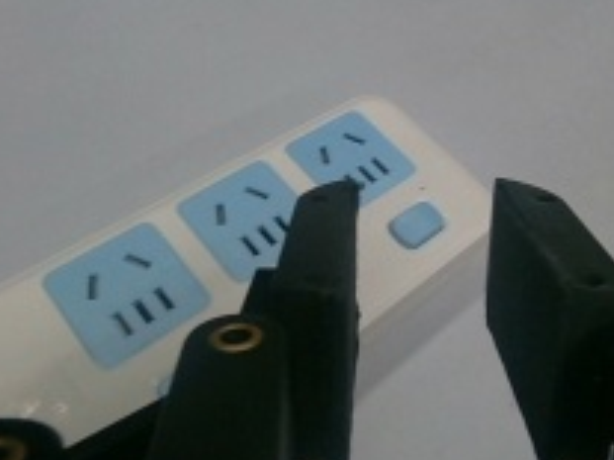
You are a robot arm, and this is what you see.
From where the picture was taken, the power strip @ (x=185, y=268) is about 19.3 centimeters away.
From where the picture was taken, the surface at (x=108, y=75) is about 26.8 centimeters away.
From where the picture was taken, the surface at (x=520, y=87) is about 29.2 centimeters away.
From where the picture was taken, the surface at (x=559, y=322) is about 7.5 centimeters away.
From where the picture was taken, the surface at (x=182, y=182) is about 24.5 centimeters away.
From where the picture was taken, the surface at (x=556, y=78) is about 29.8 centimeters away.
